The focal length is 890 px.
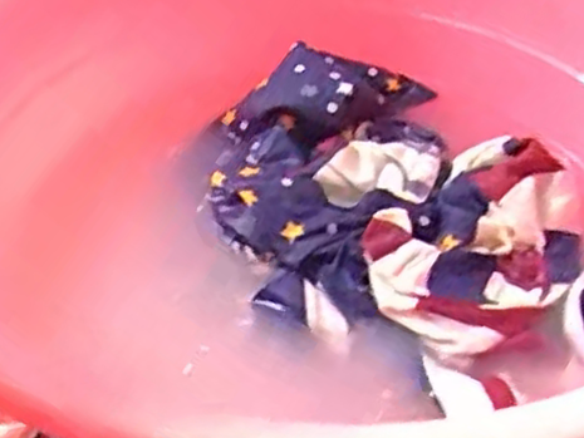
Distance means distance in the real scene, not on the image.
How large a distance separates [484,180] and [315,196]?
0.348 ft

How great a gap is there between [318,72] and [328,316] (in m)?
0.21

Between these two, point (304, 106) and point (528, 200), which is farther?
point (304, 106)

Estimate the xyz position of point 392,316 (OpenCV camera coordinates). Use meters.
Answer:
(0.057, 0.056, 0.504)

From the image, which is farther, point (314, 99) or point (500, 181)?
point (314, 99)

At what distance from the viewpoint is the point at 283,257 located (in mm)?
529

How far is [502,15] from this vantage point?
2.050 ft

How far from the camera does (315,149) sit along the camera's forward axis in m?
0.60

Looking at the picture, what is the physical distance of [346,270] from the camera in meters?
0.52

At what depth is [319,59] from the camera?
65.5 centimetres

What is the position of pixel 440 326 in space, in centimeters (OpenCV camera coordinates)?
(8.3, 6.0, 49.8)

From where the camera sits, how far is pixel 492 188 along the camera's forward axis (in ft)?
1.83

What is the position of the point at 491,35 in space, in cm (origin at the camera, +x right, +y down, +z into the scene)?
(14.2, -13.1, 64.3)

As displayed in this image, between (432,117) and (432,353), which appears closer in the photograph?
(432,353)

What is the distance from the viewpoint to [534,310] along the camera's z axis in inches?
19.87

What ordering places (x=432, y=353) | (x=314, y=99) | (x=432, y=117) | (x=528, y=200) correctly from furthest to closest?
(x=432, y=117)
(x=314, y=99)
(x=528, y=200)
(x=432, y=353)

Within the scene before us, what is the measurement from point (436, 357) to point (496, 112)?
0.787ft

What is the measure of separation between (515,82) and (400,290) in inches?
8.59

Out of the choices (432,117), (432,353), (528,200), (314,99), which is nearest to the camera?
(432,353)

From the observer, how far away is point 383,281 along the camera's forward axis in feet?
1.66

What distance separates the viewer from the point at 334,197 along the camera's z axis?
0.57 metres

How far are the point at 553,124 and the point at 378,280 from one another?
19.9 centimetres
